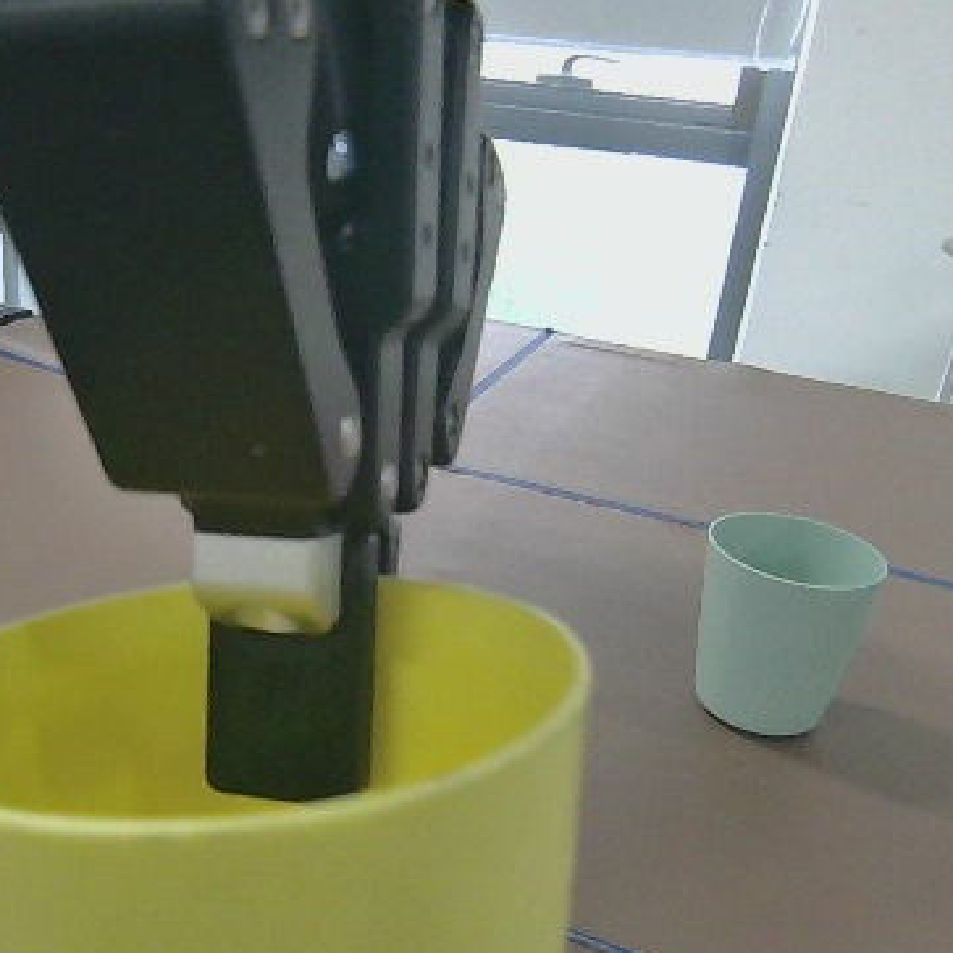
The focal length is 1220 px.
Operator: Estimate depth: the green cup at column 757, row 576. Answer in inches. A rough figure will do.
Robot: 20 in
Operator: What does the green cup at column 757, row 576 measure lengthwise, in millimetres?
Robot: 101 mm
